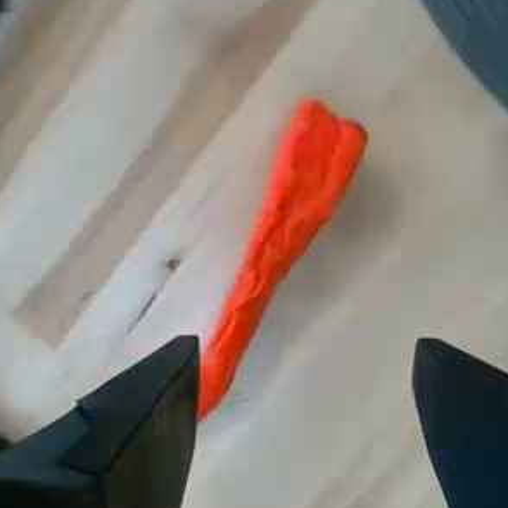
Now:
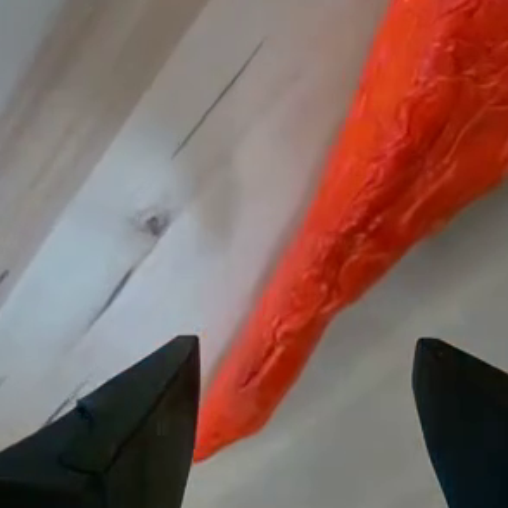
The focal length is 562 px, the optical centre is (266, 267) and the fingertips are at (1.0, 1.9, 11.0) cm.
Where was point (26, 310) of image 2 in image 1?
[93, 321]
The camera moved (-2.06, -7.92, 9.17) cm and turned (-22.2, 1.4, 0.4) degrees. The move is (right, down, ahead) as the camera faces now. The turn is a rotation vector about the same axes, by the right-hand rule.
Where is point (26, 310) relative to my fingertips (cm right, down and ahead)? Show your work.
Same point in image 1: (93, 321)
Lens distortion: small
Corrected for the turn = (93, 321) rotated by (22.2, -1.4, -0.4) degrees = (70, 99)
Parallax in y = 99 − 310 = -211 px
Pixels from centre = 99 − 267 = -168 px
Depth = (focal length × move down − pixels from centre × move ahead) / parallax = (562 × (-7.92) − (-168) × 9.17) / (-211) = (-4451.04 − (-1540.56)) / (-211) = -2910.48 / (-211) = 13.8 cm
Right of the camera = (x − centre x) × depth / focal length = (26 − 266) × 13.8 / 562 = -5.9 cm
Down from the camera = (y − centre y) × depth / focal length = (310 − 267) × 13.8 / 562 = 1.1 cm
From the fingertips = (right, down, depth) − fingertips = (-5.9, 1.1, 13.8) − (1.0, 1.9, 11.0) = (-6.9, -0.8, 2.8) cm
Is that point where the fingertips would close? no
